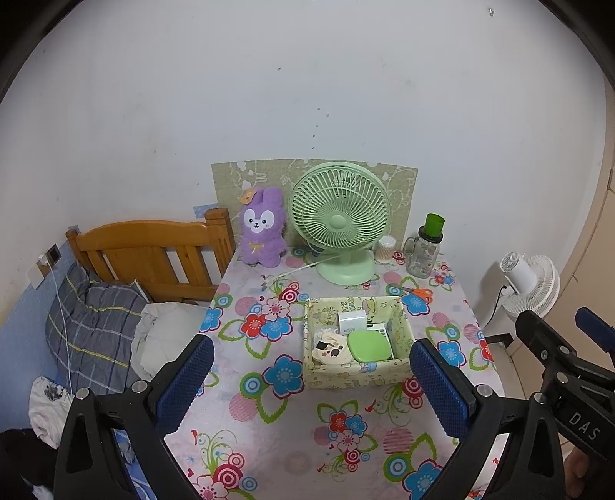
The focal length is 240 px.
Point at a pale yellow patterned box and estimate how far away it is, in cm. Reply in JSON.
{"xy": [355, 375], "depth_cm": 36.1}
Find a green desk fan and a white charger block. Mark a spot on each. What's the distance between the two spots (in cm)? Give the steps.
Green desk fan: pixel (340, 223), depth ≈ 47.1 cm
White charger block: pixel (351, 321), depth ≈ 46.1 cm
Gap across the image ≈ 19.8 cm
Depth gap = 47.1 - 46.1 = 1.0 cm
Straight-line distance = √(gap across the image² + depth gap²) = √(19.8² + 1.0²) = 19.8 cm
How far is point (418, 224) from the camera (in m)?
0.705
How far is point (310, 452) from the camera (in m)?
0.315
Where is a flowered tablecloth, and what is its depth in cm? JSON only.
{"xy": [291, 435], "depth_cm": 34.0}
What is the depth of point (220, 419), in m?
0.354
